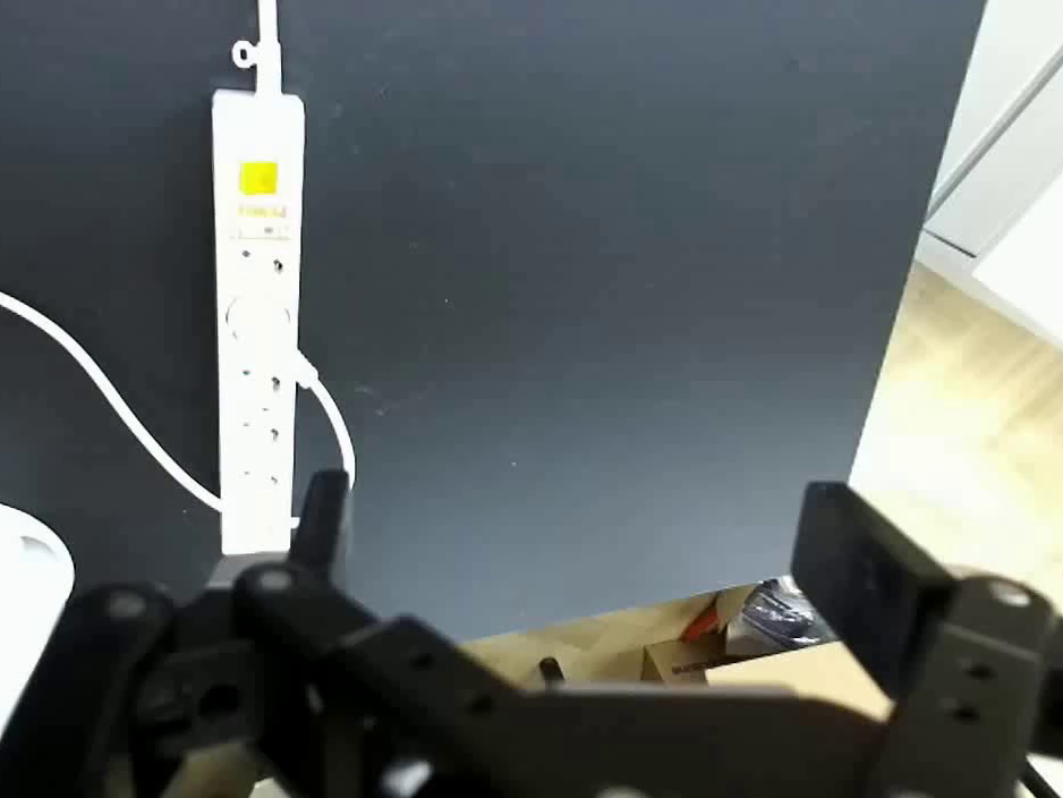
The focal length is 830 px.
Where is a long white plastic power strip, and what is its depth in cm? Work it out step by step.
Position in the image: (260, 120)
Endpoints: (217, 277), (298, 277)
Size in pixels = 298 - 217 = 81 px
True size ~ 4.9 cm
Distance = focal length * true size / size in pixels = 830 * 4.9 / 81 = 50.2 cm
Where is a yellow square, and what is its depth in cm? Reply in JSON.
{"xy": [260, 171], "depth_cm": 47.3}
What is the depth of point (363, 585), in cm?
71.4
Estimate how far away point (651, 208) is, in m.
0.573
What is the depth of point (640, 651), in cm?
204.9
